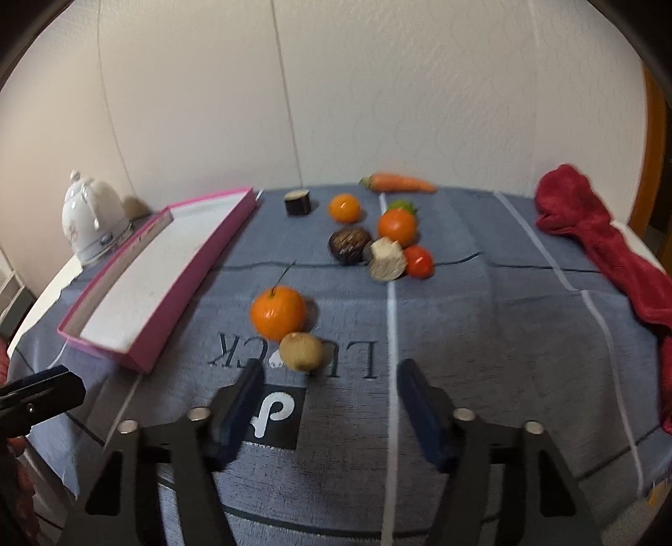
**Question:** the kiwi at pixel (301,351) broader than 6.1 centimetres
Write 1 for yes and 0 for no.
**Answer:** 0

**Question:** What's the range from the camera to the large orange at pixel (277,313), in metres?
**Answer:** 0.166 metres.

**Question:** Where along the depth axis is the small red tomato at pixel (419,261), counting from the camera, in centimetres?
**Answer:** 20.0 centimetres.

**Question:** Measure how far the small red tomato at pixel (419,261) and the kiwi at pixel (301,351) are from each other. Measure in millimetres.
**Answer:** 118 millimetres.

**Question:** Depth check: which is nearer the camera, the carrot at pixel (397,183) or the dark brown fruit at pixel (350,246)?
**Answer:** The dark brown fruit.

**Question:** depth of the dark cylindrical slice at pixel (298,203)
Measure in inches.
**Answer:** 12.2 inches.

